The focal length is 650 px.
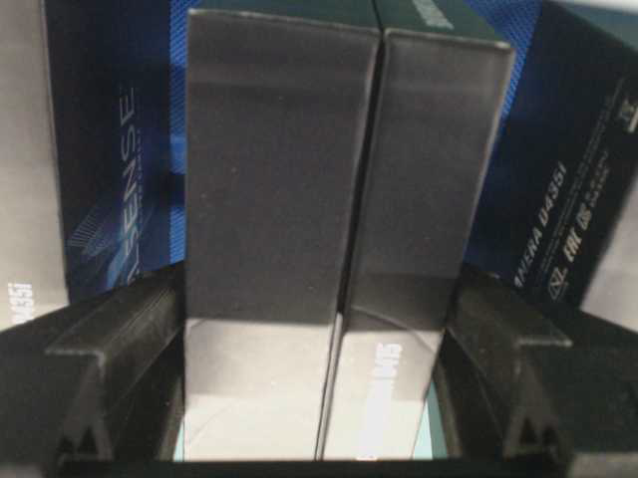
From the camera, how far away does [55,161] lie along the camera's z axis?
0.393 feet

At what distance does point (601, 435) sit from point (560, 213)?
7.0 cm

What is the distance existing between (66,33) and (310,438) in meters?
0.097

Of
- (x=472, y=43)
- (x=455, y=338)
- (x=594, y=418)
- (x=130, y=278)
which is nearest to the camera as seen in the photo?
(x=594, y=418)

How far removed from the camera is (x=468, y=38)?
0.339 ft

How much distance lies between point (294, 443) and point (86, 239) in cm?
6.5

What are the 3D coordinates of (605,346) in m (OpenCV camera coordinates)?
(0.041, 0.014, 0.091)

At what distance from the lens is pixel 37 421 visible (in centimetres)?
7.9

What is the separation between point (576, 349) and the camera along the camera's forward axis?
3.57 inches

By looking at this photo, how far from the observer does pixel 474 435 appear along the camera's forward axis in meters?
0.118

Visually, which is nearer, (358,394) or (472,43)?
(472,43)

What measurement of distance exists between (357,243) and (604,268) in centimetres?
4.6

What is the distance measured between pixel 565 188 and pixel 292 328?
6.5 cm

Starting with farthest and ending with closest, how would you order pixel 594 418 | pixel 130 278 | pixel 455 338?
1. pixel 130 278
2. pixel 455 338
3. pixel 594 418

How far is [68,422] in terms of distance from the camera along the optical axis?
83 millimetres

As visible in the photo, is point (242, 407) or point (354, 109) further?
point (242, 407)

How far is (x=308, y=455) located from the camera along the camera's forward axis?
0.148m

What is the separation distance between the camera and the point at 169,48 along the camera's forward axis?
19.5 centimetres

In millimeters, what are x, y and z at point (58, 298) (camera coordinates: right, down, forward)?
(-53, 11, 134)

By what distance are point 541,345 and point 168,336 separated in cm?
6.8

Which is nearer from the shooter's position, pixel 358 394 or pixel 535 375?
pixel 535 375

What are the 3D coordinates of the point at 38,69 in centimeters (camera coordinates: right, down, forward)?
(-4.7, -3.1, 11.1)

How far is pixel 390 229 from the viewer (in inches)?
4.68
